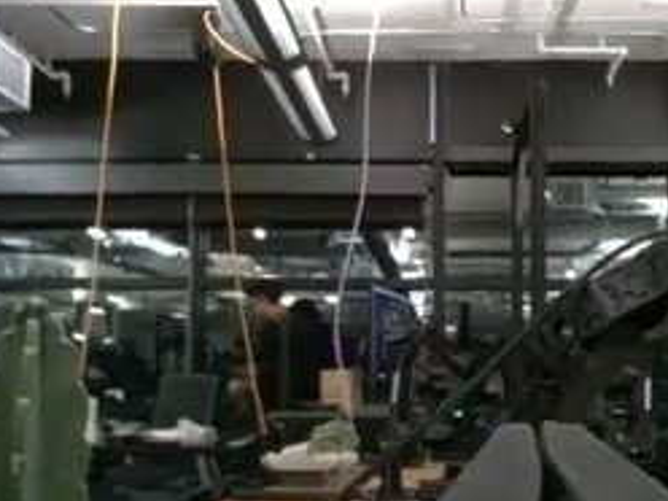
Input: At what distance from the camera does the surface at [483, 179] appear? (Unit: metres) Format: JSON
Output: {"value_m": 5.0}
Input: the depth at the surface at [580, 57]? (Unit: metres) Format: JSON
Output: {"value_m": 5.1}
Input: what is distance of the surface at [146, 346] to the camera
(Unit: metres) Format: JSON
Output: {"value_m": 5.1}
Input: Depth reading at the surface at [386, 154]? (Unit: metres) Format: JSON
Output: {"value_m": 5.2}
Input: Distance of the surface at [424, 117] from the lens? (Unit: metres) Format: JSON
Output: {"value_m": 5.2}
Input: distance from camera to the surface at [160, 65]? (Unit: metres) Format: JSON
Output: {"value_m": 5.6}
Input: how far between the surface at [251, 278] and the surface at [483, 179]
(Unit: metres) Format: JSON
Output: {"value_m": 1.4}
Input: Find the distance between the surface at [251, 278] and the camera. (Unit: metres) Format: JSON
Output: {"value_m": 5.1}
